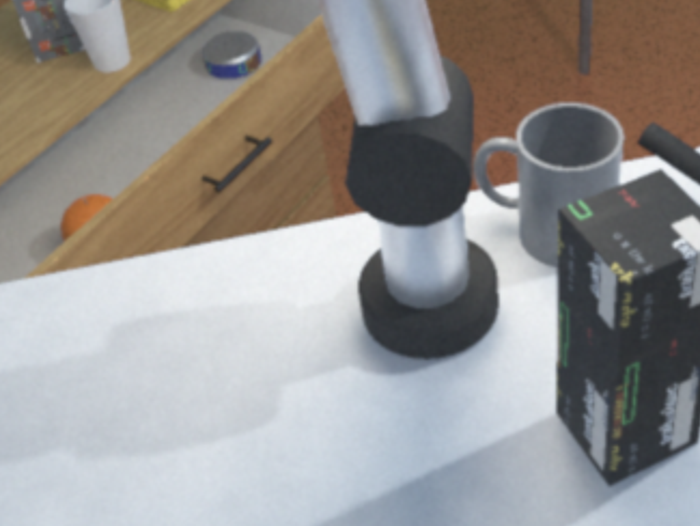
1. Looking at this photo, is the mug @ (554, 186) farther from the camera than the box @ (636, 322)? Write 1 for yes and 0 for no.
1
2. So which is further, the spot at (289, 136) or the spot at (434, 171)?
the spot at (289, 136)
3. Compare the depth of the spot at (330, 128) and the spot at (632, 475); which is closer to the camera?
the spot at (632, 475)
4. For the log: distance between the box @ (636, 322) and the mug @ (554, 186)?
210 mm
5. What's the range from the camera to the spot at (360, 162)?
662 mm
6. distance camera the spot at (339, 50)
630 mm
7. Please give distance of the spot at (360, 162) from the spot at (619, 337).
191 mm
8. What is the depth value of the spot at (619, 337)?
587 mm
